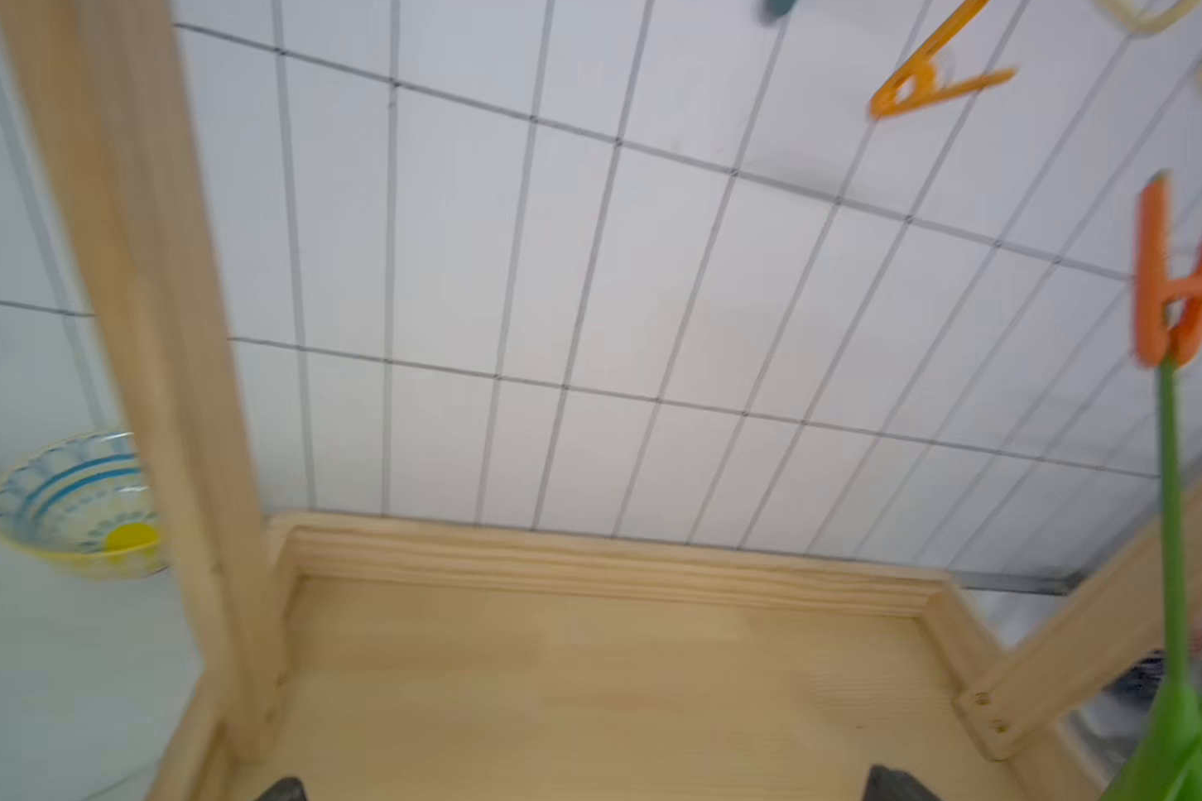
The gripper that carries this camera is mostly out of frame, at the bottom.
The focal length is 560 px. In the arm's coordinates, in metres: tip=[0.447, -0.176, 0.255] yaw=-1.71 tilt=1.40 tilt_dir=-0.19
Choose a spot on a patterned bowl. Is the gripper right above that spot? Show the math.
Patterned bowl: pixel (68, 507)
Where the gripper would land: below the image
Error right in the image ≈ -0.278 m
Error up in the image ≈ 0.227 m
Image right, in the arm's axes = (cos(yaw), sin(yaw)) = (cos(-1.71), sin(-1.71)) = (-0.139, -0.990)
Image up, in the arm's axes = (-sin(yaw), cos(yaw)) = (0.990, -0.139)
Move = error right · image right + error up · image up = -0.278 · (-0.139, -0.990) + 0.227 · (0.990, -0.139) = (0.263, 0.244) m
Target = tip + move = (0.447, -0.176) + (0.263, 0.244) = (0.710, 0.068) m
Distance to move = √(0.263² + 0.244²) = 0.359 m
Lined up (within 0.02 m)? 0.359 ≥ 0.02, so no
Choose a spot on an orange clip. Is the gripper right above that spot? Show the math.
Orange clip: pixel (918, 73)
Where the gripper would land: below the image
Error right in the image ≈ 0.171 m
Error up in the image ≈ 0.342 m
Image right, in the arm's axes = (cos(yaw), sin(yaw)) = (cos(-1.71), sin(-1.71)) = (-0.139, -0.990)
Image up, in the arm's axes = (-sin(yaw), cos(yaw)) = (0.990, -0.139)
Move = error right · image right + error up · image up = 0.171 · (-0.139, -0.990) + 0.342 · (0.990, -0.139) = (0.315, -0.217) m
Target = tip + move = (0.447, -0.176) + (0.315, -0.217) = (0.762, -0.393) m
Distance to move = √(0.315² + (-0.217)²) = 0.383 m
Lined up (within 0.02 m)? 0.383 ≥ 0.02, so no
